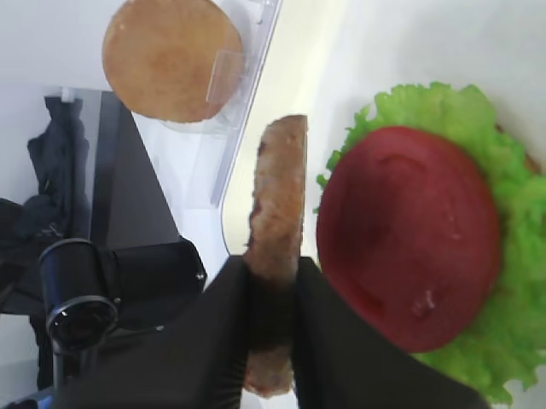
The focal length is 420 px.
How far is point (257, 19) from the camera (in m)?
0.29
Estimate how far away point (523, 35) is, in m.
0.14
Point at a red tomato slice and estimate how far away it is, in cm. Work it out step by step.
Pixel: (408, 227)
Opposite edges: (339, 161), (482, 304)
Size in the image = √((482 − 339)² + (304 − 161)²) = 202 px
Real size ≈ 7.6 cm
Depth = focal length × real size / size in the image = 420 × 7.6 / 202 = 15.8 cm
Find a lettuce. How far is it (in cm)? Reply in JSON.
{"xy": [497, 351], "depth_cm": 12.7}
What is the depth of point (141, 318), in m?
0.44
